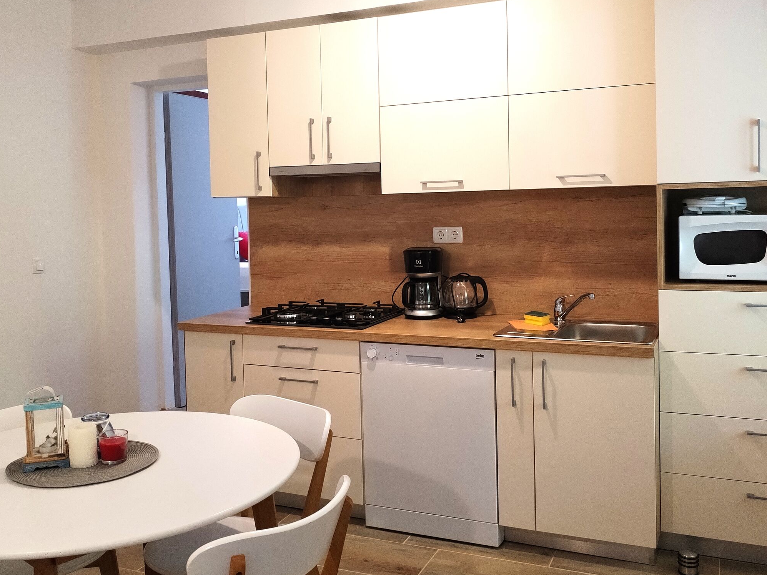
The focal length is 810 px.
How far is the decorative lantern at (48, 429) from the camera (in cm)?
206.9
